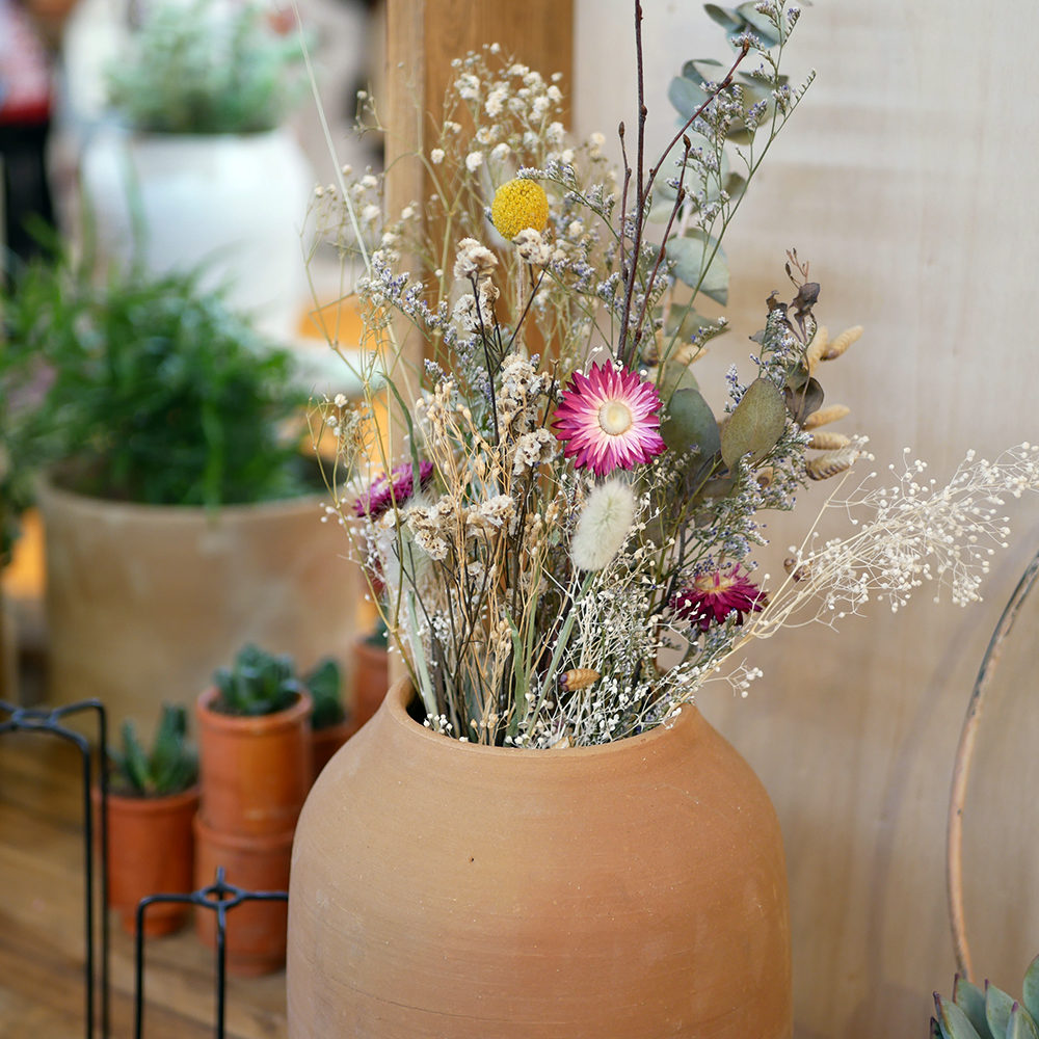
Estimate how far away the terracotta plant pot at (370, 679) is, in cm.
130.1
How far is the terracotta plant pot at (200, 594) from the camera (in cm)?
150.6
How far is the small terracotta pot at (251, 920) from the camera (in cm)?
112.5
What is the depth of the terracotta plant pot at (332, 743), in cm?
124.2
